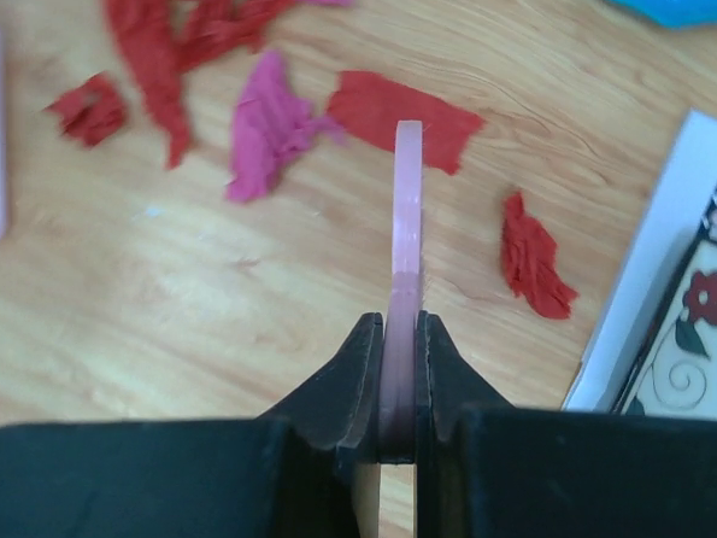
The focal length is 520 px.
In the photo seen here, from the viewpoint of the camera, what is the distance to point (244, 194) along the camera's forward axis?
36.8 centimetres

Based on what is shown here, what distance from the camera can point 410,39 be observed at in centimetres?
36.0

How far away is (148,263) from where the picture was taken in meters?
0.375

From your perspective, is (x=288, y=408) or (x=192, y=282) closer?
(x=288, y=408)

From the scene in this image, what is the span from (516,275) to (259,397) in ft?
0.663

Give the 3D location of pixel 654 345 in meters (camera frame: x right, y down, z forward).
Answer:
(0.204, 0.053, 0.341)

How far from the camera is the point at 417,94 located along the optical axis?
0.361m

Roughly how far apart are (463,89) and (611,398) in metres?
0.244

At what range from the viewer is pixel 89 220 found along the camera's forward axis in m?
0.376

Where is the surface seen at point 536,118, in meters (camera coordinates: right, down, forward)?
(0.127, -0.107, 0.359)

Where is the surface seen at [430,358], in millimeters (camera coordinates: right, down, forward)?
(15, 18, 103)

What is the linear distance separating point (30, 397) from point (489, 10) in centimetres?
42.6

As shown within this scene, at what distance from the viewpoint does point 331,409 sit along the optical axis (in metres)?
0.081

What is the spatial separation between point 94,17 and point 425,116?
24.1 cm

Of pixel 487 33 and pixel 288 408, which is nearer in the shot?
pixel 288 408

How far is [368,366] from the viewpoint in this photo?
10.2 cm

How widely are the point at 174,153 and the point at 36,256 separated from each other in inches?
4.78

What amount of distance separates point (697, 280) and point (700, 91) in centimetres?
13.8

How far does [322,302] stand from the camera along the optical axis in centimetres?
37.1

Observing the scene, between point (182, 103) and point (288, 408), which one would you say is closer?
point (288, 408)

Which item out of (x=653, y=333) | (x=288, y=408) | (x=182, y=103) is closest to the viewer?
(x=288, y=408)

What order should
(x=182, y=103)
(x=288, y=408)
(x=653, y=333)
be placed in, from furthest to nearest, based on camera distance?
(x=182, y=103)
(x=653, y=333)
(x=288, y=408)

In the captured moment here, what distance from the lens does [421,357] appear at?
0.106 m
